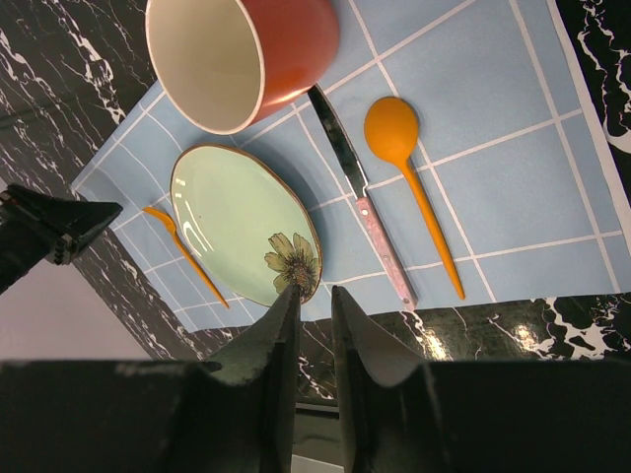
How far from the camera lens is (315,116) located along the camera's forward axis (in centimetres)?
30.8

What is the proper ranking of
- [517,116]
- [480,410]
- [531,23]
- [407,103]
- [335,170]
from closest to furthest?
[480,410]
[531,23]
[517,116]
[407,103]
[335,170]

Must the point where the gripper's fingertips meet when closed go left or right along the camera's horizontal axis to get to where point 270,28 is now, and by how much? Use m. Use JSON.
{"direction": "left", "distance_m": 0.021}

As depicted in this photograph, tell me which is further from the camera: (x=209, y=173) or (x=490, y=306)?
(x=209, y=173)

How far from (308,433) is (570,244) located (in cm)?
53.8

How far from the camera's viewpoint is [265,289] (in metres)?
0.450

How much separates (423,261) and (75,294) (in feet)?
2.699

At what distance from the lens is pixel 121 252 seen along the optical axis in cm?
65.0

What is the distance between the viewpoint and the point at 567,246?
0.854 ft

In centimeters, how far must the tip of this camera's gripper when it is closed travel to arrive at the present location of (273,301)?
3.0

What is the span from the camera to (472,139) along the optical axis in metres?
0.255

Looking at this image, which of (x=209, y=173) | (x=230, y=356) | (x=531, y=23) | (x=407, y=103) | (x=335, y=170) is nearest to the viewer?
(x=230, y=356)

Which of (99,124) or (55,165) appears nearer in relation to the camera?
(99,124)

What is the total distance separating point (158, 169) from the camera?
1.516ft

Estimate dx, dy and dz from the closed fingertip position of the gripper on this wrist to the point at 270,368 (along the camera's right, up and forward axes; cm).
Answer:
(-0.9, -0.8, -6.7)

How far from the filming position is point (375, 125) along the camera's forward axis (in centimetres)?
27.2

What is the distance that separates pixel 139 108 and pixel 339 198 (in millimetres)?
252

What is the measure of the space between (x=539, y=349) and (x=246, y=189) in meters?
0.299

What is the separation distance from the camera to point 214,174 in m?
0.394

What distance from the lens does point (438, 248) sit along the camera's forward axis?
1.011ft

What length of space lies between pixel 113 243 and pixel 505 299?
60.2 cm

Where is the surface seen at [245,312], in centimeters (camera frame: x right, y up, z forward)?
(-10.2, -10.0, 53.8)

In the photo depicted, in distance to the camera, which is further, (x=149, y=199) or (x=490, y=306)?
(x=149, y=199)

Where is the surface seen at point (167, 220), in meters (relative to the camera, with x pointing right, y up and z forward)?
(-0.201, 0.027, 0.507)

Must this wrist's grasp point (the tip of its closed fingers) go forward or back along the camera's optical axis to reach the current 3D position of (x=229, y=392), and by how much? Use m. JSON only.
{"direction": "back", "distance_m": 0.098}

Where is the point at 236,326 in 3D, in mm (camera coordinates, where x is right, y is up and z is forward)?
(-124, -128, 576)

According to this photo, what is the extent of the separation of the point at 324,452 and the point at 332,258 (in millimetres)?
440
